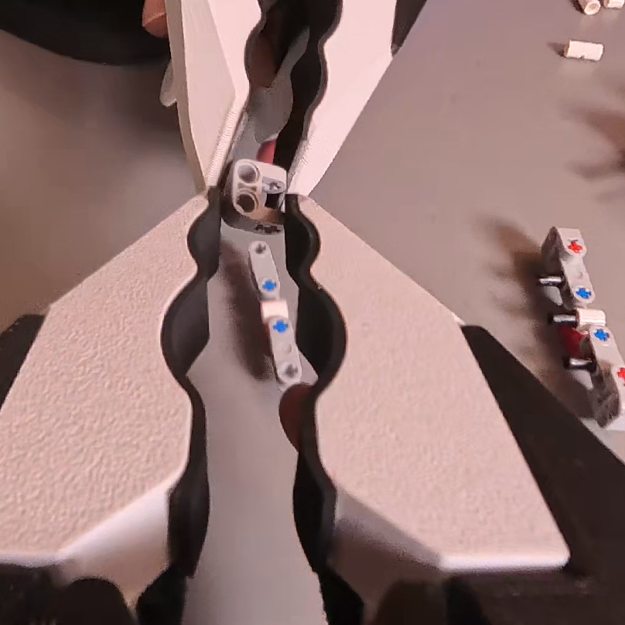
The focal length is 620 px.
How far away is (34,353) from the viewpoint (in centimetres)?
8.6

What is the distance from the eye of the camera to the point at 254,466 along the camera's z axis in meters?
0.19

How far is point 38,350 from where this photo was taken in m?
0.09

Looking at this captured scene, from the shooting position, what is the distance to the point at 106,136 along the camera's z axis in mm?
261

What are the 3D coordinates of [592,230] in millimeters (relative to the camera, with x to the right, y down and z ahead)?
(108, -34, 253)

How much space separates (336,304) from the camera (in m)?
0.10

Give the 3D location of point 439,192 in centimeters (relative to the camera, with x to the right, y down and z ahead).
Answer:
(5.1, -5.1, 25.9)

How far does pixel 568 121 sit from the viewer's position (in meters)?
0.29

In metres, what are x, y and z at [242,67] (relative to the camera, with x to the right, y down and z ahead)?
(-0.018, -0.062, 0.151)

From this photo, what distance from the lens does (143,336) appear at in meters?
0.09

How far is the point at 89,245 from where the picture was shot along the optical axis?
0.748 feet

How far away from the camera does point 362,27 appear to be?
176 millimetres
